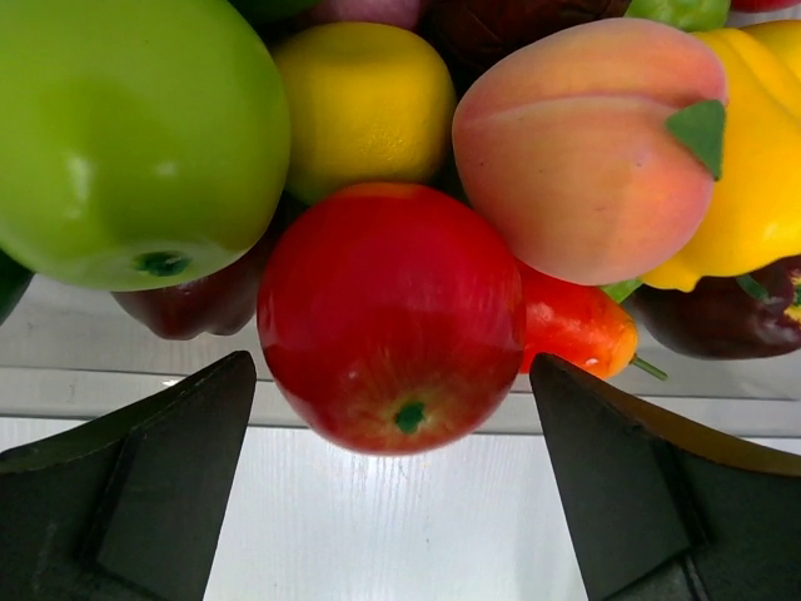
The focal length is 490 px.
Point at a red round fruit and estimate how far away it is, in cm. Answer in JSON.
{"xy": [391, 314], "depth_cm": 11.4}
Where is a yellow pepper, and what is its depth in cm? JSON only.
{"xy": [751, 164], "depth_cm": 15.7}
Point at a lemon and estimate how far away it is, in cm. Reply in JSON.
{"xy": [364, 102], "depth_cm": 14.8}
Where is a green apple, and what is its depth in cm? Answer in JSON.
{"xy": [127, 125], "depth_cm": 9.8}
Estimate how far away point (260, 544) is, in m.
0.279
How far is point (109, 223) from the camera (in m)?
0.103
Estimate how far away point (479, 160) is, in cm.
14.4
